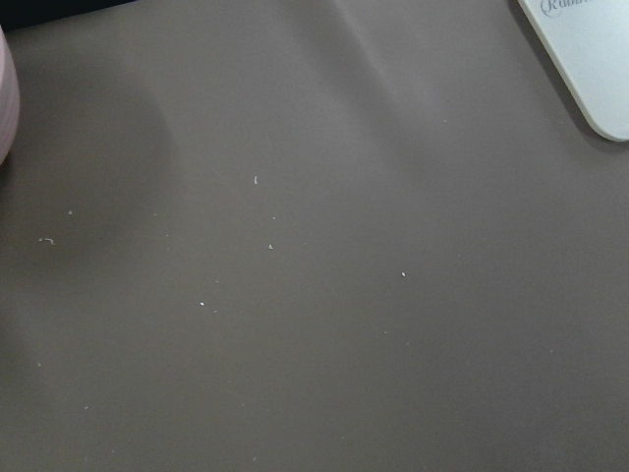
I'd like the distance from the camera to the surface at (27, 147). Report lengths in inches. Roughly 14.3 inches.
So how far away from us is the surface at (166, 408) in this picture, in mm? Roughly 328 millimetres.
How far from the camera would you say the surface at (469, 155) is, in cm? About 42.9 centimetres from the camera.
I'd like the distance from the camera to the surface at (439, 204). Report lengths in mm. Estimated at 410 millimetres.
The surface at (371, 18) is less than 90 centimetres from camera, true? Yes
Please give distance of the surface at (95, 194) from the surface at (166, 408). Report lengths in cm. Close to 17.4 centimetres.
